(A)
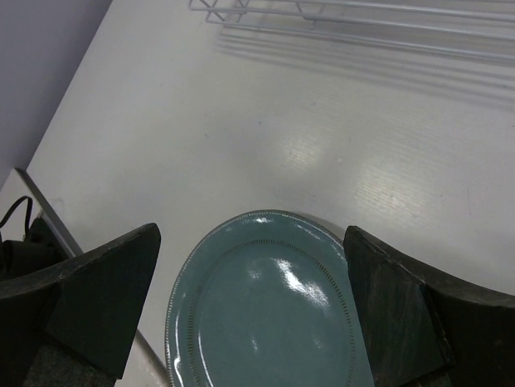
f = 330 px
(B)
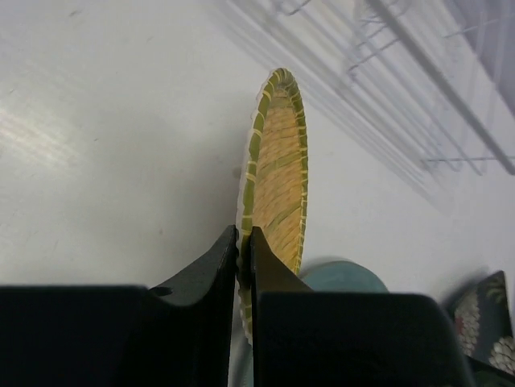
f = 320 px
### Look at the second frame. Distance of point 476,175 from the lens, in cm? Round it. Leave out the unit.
54

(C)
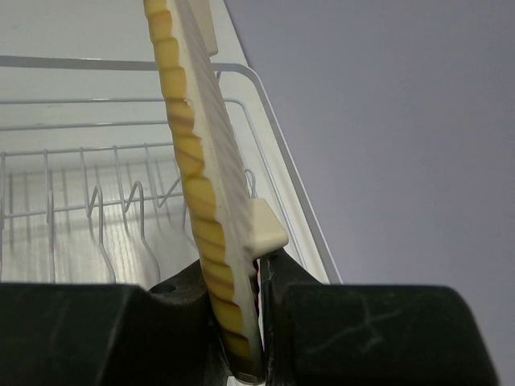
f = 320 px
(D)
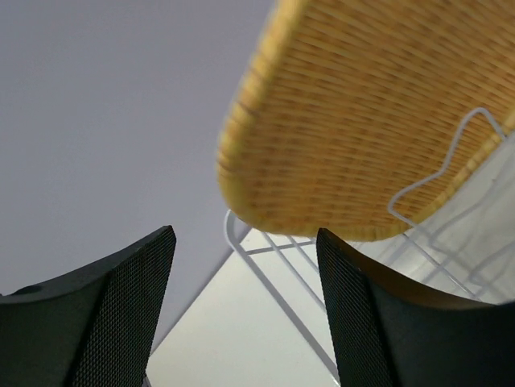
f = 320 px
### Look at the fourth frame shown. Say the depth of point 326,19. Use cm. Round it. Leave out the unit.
13

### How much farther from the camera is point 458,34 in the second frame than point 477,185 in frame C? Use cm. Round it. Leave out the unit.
32

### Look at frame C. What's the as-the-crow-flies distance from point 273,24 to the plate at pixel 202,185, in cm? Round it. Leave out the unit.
37

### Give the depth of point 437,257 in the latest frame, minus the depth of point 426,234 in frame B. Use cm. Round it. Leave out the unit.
-19

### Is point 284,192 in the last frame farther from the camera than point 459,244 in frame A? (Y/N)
N

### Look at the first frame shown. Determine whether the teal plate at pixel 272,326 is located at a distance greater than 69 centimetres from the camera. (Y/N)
N

